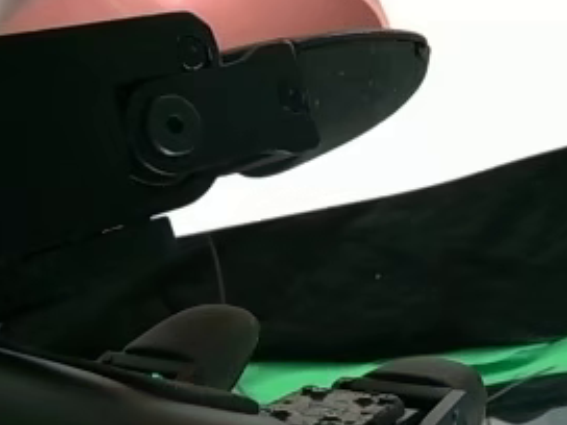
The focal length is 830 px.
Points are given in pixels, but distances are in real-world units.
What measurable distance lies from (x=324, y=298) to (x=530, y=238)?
0.26m

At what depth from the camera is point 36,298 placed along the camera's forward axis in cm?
8.7

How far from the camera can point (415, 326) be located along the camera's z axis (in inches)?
38.20

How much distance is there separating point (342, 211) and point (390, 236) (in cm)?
6.8

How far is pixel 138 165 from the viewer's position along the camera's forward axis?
92 mm

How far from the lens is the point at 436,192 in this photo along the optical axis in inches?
39.26

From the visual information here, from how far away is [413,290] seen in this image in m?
0.98

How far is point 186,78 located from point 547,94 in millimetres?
394

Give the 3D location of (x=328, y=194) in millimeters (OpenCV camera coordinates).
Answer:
(31, -12, 568)

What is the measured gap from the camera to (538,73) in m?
0.43

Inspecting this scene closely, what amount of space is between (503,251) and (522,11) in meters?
0.64

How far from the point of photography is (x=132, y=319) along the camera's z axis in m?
1.02

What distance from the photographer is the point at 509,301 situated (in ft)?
3.11

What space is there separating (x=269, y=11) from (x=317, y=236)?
2.406ft

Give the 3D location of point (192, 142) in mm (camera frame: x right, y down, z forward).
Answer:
(-10, -8, 95)

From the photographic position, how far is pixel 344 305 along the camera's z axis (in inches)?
38.99

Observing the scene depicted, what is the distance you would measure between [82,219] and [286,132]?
29 millimetres

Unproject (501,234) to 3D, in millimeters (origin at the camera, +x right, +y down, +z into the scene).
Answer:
(259, 26, 965)
